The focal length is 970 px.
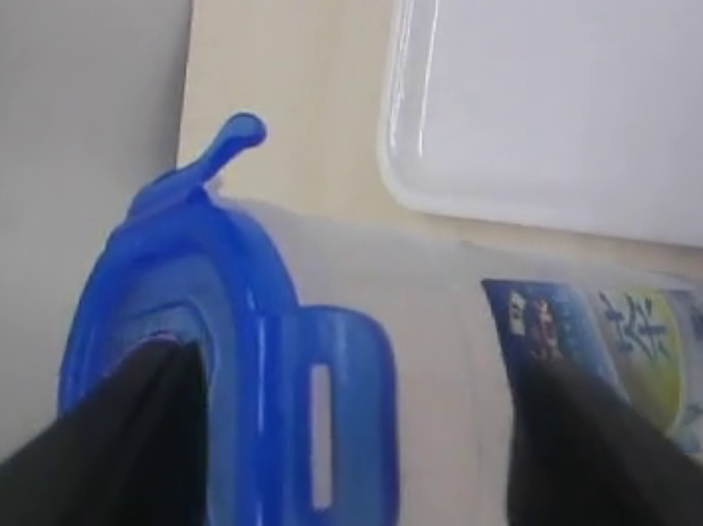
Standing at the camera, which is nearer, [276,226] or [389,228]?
[276,226]

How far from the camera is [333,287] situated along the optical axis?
154 mm

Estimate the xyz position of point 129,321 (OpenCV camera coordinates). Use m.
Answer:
(-0.041, 0.011, 0.183)

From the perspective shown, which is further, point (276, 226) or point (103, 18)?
point (103, 18)

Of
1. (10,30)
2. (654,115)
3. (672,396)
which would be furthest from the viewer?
(10,30)

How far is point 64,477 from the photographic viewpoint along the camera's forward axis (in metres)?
0.09

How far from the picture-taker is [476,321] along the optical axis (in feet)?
0.59

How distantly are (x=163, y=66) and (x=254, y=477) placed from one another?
0.44 metres

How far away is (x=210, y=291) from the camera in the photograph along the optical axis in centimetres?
15.7

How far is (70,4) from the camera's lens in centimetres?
51.2

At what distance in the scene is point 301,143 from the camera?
0.45m

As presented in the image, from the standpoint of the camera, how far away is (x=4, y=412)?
1.694 ft

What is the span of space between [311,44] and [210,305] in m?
0.31

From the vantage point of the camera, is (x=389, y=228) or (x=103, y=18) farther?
(x=103, y=18)

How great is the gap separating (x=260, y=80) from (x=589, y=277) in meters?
0.29

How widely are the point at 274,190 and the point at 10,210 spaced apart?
0.473 ft

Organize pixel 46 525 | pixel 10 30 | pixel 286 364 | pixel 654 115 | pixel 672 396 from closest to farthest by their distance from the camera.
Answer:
1. pixel 46 525
2. pixel 286 364
3. pixel 672 396
4. pixel 654 115
5. pixel 10 30

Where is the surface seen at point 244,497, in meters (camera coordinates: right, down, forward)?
(-0.015, 0.033, 0.142)

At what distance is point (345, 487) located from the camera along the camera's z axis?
13.5 centimetres

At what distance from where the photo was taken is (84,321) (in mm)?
198

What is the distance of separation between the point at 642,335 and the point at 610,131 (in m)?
0.11

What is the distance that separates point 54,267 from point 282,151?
0.491 ft

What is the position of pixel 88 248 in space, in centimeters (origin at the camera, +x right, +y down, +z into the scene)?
(-14.3, -0.8, 53.3)
